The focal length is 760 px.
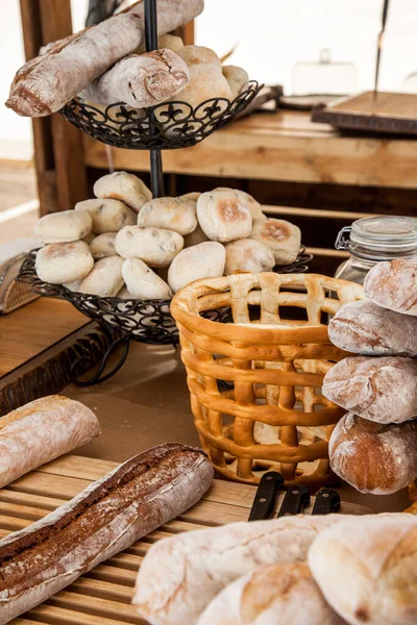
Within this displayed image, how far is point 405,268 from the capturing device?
0.70 metres

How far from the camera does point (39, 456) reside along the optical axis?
35.6 inches

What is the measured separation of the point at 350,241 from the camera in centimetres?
104

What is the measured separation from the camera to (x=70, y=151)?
2.02 metres

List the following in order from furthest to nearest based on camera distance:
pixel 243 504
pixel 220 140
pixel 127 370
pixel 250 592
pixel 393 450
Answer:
pixel 220 140
pixel 127 370
pixel 243 504
pixel 393 450
pixel 250 592

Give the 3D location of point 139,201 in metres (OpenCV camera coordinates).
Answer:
(-0.11, -0.17, 1.16)

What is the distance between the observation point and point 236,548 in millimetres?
485

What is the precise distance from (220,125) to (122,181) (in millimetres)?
177

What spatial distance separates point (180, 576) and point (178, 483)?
34 cm

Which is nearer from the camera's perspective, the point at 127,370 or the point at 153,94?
the point at 153,94

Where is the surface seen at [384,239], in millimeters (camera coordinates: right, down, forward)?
(229, -96, 992)

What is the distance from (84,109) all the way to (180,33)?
1460 mm

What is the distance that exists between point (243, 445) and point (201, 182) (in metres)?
1.51

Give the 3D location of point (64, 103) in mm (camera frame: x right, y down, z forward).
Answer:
(-184, -266, 971)

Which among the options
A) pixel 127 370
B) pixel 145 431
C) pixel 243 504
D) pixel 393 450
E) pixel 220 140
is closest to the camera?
pixel 393 450

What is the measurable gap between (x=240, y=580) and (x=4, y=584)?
31cm

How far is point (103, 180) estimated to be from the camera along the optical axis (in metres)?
1.17

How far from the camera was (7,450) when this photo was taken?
875 mm

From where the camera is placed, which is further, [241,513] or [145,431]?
[145,431]

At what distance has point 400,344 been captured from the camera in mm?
731

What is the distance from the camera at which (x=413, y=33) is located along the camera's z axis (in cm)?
386

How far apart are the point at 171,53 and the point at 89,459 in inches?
20.7

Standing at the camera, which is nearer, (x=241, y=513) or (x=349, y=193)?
(x=241, y=513)
